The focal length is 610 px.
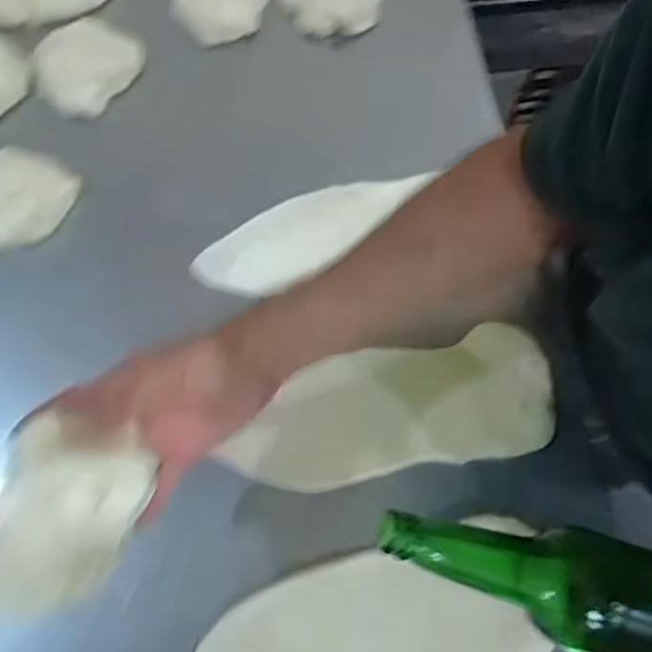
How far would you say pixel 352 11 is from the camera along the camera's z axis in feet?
2.294

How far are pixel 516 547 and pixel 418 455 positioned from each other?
18.8 cm

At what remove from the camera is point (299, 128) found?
737mm

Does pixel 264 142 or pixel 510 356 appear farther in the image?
pixel 264 142

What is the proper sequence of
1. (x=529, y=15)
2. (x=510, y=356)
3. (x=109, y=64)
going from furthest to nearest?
(x=529, y=15) → (x=109, y=64) → (x=510, y=356)

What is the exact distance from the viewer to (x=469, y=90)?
0.726m

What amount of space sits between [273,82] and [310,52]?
0.055 metres

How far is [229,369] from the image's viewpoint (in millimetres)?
396

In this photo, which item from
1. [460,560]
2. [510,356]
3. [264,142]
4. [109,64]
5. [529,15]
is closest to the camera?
[460,560]

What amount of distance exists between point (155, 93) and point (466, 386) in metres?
0.471

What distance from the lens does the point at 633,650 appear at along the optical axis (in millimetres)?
390

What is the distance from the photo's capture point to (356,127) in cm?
74.4

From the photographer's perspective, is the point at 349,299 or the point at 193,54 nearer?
the point at 349,299

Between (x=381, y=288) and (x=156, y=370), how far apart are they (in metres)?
0.153

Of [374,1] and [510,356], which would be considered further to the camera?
[374,1]

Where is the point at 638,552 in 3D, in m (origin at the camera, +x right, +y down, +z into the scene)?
(0.209, 0.148, 0.415)

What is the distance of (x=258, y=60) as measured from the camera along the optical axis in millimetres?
696

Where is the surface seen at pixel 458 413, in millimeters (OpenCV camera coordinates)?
(126, 79, 583)

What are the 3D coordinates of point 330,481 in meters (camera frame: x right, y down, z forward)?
(0.005, 0.138, 0.569)

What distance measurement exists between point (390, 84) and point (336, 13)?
0.102 meters

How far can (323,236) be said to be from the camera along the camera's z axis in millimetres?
641

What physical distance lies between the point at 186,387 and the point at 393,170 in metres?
0.481

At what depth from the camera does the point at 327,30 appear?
69.6 cm
